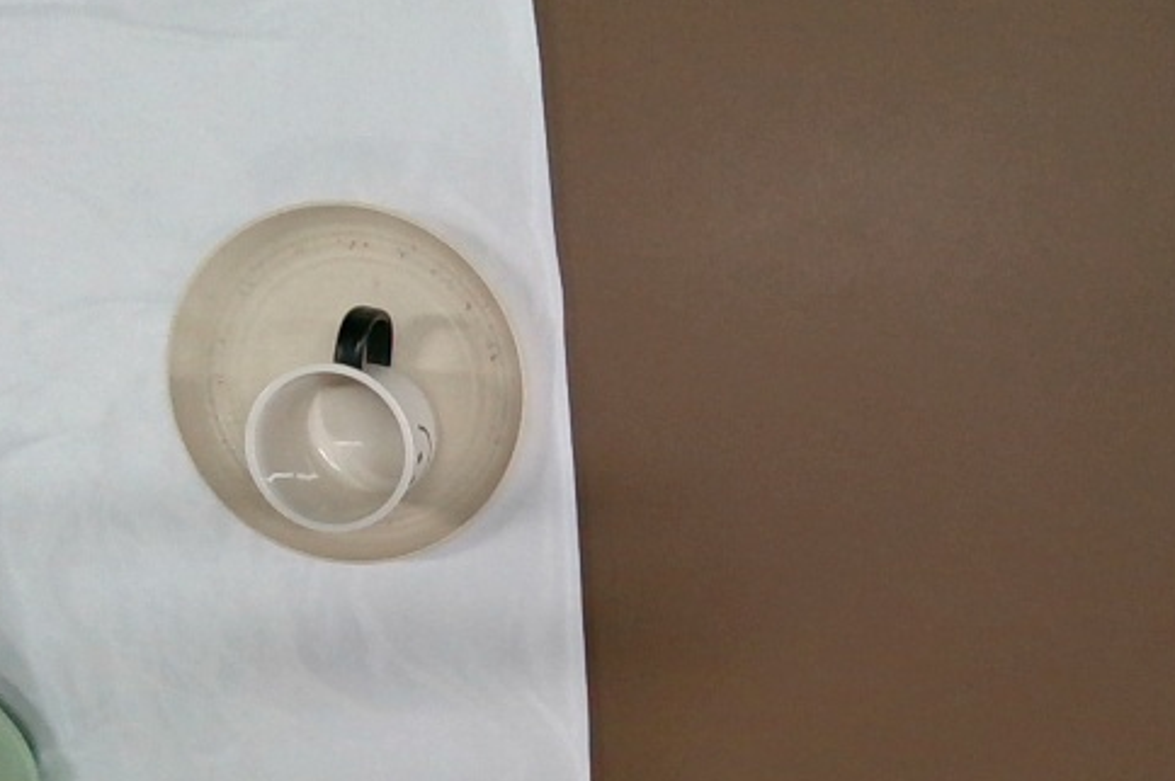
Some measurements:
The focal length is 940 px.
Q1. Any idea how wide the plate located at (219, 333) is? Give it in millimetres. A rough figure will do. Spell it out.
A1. two hundred twenty-four millimetres

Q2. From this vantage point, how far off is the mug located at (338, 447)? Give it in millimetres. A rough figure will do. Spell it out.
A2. six hundred seventeen millimetres

